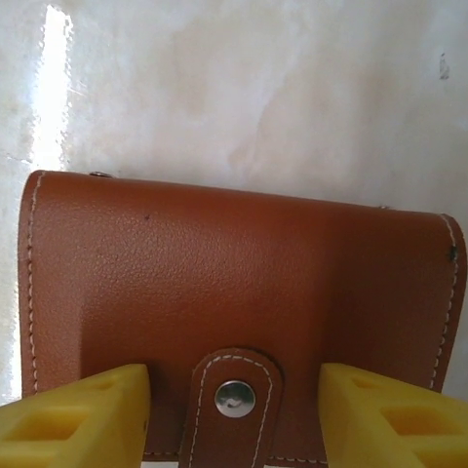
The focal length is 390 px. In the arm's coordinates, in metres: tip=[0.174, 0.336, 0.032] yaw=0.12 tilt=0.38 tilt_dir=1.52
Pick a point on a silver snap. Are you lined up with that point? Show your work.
Silver snap: pixel (234, 398)
Going straight down, the gripper lands at: (234, 383)
Gap right in the image ≈ 0.000 m
Gap up in the image ≈ -0.002 m
Image right, in the arm's axes = (cos(yaw), sin(yaw)) = (cos(0.12), sin(0.12)) = (0.993, 0.120)
Image up, in the arm's axes = (-sin(yaw), cos(yaw)) = (-0.120, 0.993)
Move = gap right × image right + gap up × image up = 0.000 × (0.993, 0.120) + (-0.002) × (-0.120, 0.993) = (0.000, -0.002) m
New position = tip + move = (0.174, 0.336) + (0.000, -0.002) = (0.174, 0.334) m
Distance to move = √(0.000² + (-0.002)²) = 0.002 m
Lined up (within 0.02 m)? 0.002 < 0.02, so yes
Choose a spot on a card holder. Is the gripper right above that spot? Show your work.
Card holder: pixel (242, 283)
Going straight down, the gripper lands at: (234, 383)
Gap right in the image ≈ 0.002 m
Gap up in the image ≈ 0.025 m
Image right, in the arm's axes = (cos(yaw), sin(yaw)) = (cos(0.12), sin(0.12)) = (0.993, 0.120)
Image up, in the arm's axes = (-sin(yaw), cos(yaw)) = (-0.120, 0.993)
Move = gap right × image right + gap up × image up = 0.002 × (0.993, 0.120) + 0.025 × (-0.120, 0.993) = (-0.001, 0.025) m
New position = tip + move = (0.174, 0.336) + (-0.001, 0.025) = (0.173, 0.361) m
Distance to move = √((-0.001)² + 0.025²) = 0.025 m
Lined up (within 0.02 m)? 0.025 ≥ 0.02, so no
